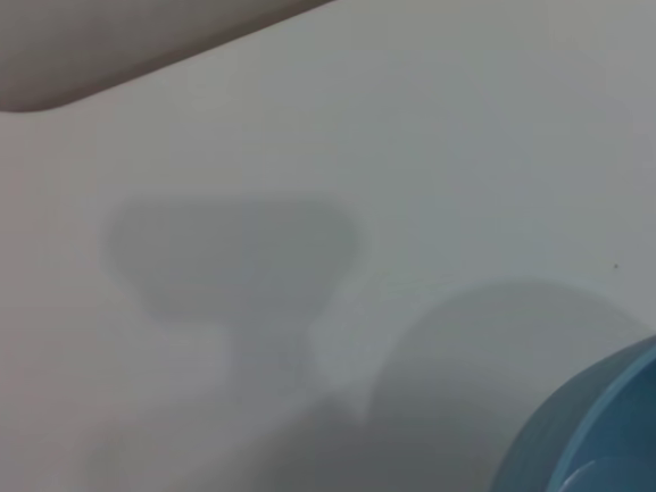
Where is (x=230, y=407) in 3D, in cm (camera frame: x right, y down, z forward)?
(-3.7, 6.2, 26.2)

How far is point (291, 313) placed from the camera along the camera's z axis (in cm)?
27.9

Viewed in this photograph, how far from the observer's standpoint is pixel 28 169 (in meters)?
0.293

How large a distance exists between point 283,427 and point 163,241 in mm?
91

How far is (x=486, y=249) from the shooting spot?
0.979 ft

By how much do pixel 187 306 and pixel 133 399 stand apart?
41 millimetres

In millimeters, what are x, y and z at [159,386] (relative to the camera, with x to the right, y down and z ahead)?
(-64, 54, 263)

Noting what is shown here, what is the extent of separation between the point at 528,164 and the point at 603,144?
0.038m

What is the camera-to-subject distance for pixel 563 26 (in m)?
0.349

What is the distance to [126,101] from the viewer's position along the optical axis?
0.310 meters

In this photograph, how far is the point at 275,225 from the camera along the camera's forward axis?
293mm

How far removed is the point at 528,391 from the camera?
0.276 metres

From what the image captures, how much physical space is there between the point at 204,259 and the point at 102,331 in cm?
4.9

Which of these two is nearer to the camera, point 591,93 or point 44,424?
point 44,424

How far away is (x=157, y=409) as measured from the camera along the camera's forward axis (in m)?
0.259
